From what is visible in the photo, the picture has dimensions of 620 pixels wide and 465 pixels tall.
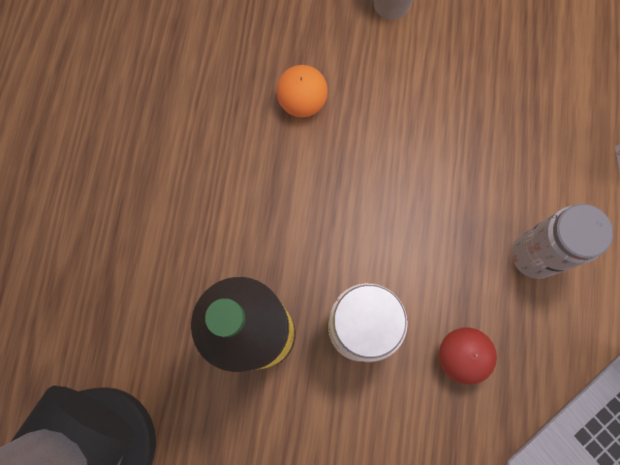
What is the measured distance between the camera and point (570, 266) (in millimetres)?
663

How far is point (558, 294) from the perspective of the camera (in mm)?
762

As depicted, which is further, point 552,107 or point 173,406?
point 552,107

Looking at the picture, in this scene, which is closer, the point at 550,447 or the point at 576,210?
the point at 576,210

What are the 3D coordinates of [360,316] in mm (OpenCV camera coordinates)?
(56, 92, 625)

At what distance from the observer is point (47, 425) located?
1.878 feet

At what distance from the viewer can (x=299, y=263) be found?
77.7cm

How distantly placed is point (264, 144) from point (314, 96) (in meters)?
0.102

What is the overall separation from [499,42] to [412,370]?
496mm

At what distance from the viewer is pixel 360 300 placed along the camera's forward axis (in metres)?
0.629

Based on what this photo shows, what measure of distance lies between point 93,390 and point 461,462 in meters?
0.472

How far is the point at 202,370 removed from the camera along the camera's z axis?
2.455 ft

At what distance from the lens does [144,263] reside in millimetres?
781

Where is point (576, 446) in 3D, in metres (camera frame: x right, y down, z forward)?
(0.332, 0.266, 0.709)

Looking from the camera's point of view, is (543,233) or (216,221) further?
(216,221)

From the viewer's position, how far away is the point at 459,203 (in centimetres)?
79.2

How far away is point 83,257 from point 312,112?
37.3 cm
